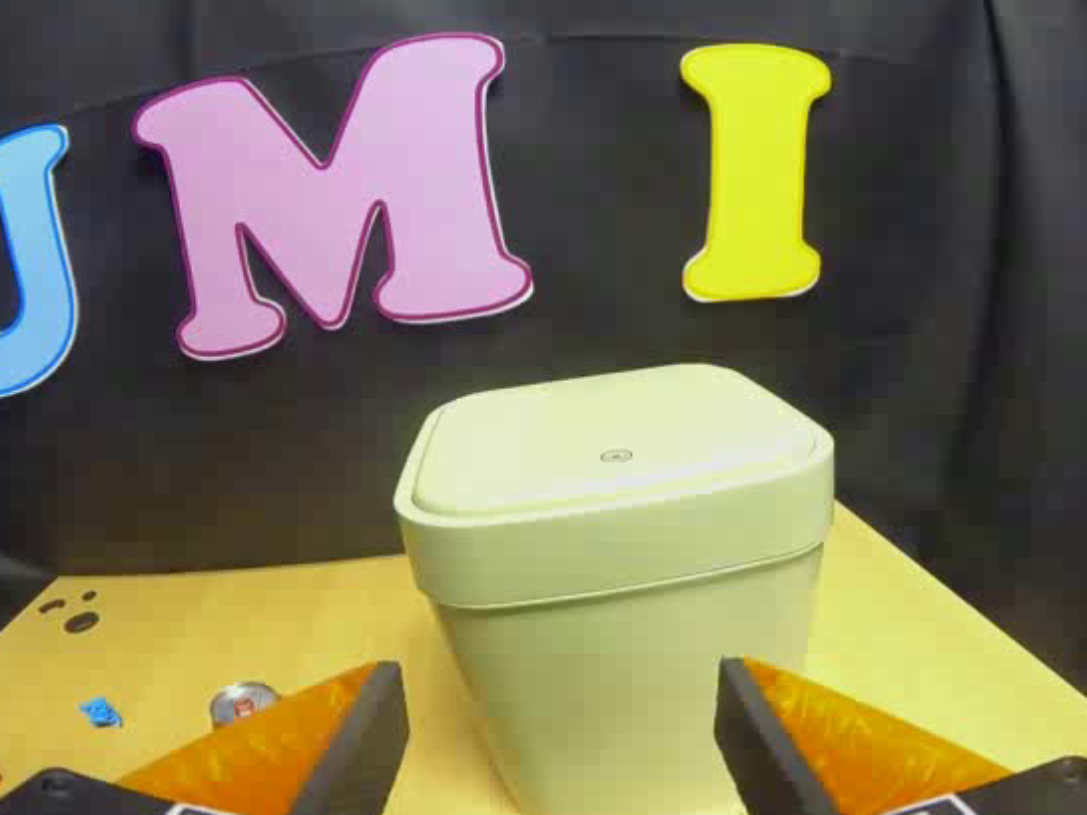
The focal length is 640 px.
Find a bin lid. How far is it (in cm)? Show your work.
Position in the image: (627, 479)
Endpoints: (400, 513), (832, 448)
Span in pixels = sqrt((832 - 400)^2 + (513 - 448)^2) = 437 px
Physical span ≈ 18.7 cm
Distance = focal length * physical span / span in pixels = 640 * 18.7 / 437 = 27.4 cm
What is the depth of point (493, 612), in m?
0.256
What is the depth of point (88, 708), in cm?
42.6
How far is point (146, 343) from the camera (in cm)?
54.3
